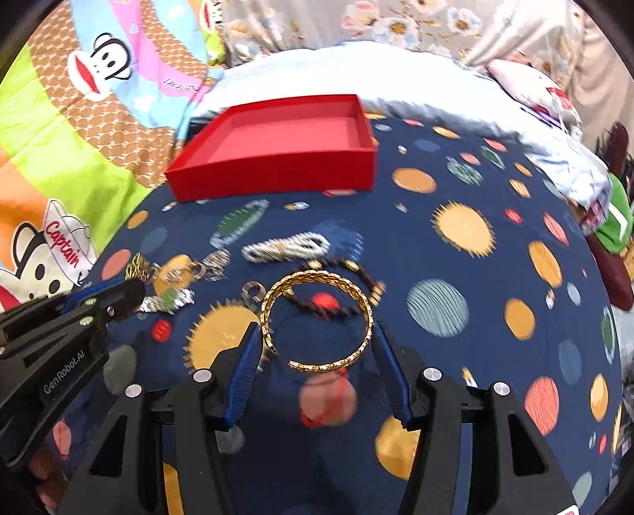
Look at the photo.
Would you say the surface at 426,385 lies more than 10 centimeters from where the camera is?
No

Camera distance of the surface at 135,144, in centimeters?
35.0 centimeters

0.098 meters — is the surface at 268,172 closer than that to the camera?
No

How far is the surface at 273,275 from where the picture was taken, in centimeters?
19.7 centimeters

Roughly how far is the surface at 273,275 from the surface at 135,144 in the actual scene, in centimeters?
42.8 centimeters

